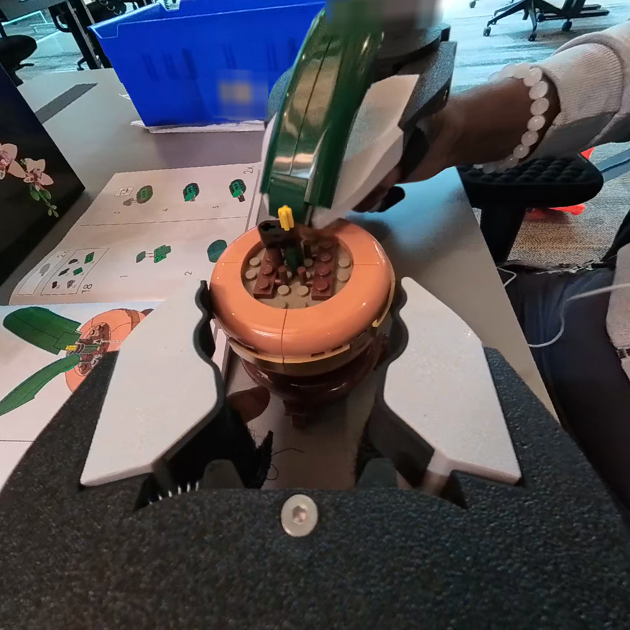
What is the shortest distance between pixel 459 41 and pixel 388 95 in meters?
3.670

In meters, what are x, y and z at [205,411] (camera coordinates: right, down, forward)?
(-0.025, 0.022, 0.071)

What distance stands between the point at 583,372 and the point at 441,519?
0.266 m

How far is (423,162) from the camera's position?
0.703 feet

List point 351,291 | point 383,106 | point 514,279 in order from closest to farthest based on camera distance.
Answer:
1. point 351,291
2. point 383,106
3. point 514,279

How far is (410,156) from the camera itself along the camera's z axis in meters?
0.170

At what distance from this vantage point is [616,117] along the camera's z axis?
0.237 meters

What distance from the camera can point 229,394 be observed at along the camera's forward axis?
6.86 inches

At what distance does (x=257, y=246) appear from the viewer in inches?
5.54

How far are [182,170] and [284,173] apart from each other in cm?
27.0

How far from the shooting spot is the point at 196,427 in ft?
0.222

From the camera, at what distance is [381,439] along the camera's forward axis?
7.7cm

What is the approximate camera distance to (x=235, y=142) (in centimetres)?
36.1

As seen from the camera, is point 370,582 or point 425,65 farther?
point 425,65

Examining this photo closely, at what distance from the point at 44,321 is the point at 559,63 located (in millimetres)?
392

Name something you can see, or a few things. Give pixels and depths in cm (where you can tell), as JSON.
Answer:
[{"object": "chair armrest", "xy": [531, 178], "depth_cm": 35.2}, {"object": "yellow pin", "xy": [284, 216], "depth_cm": 11.5}, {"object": "blue bin", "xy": [210, 57]}, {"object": "dark green leaf", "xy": [314, 110], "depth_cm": 11.3}, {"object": "open instruction booklet", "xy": [130, 234], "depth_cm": 26.4}, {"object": "tan-rimmed lego flower pot", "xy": [302, 326], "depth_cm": 11.1}]

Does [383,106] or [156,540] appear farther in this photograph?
[383,106]

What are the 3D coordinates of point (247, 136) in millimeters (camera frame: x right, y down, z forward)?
(-85, -221, 368)
